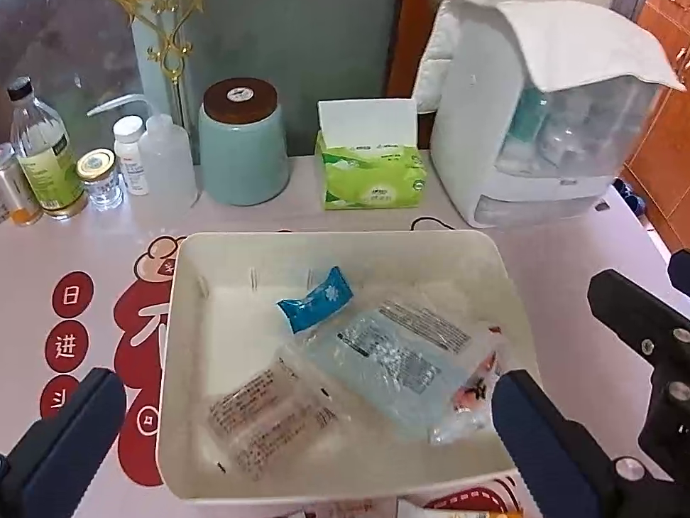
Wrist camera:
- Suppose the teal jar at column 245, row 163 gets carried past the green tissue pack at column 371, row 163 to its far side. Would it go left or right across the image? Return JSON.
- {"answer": "right"}
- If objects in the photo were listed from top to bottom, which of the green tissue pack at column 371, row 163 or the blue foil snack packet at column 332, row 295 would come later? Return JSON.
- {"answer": "the blue foil snack packet"}
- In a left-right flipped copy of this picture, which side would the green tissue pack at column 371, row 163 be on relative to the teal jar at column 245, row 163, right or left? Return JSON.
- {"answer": "left"}
